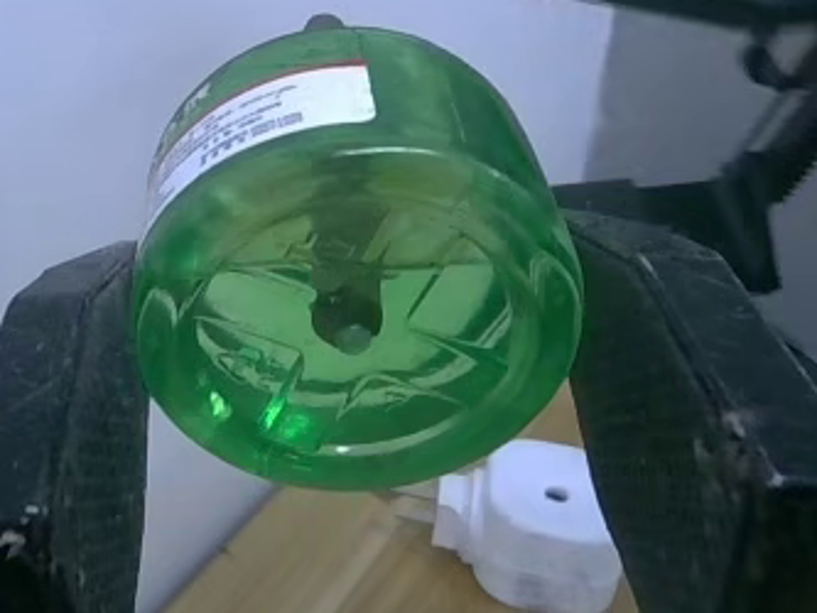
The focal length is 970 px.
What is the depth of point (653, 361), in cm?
7.5
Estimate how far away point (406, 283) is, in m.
0.090
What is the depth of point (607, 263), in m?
0.088
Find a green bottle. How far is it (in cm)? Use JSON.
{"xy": [361, 288], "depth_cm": 9.0}
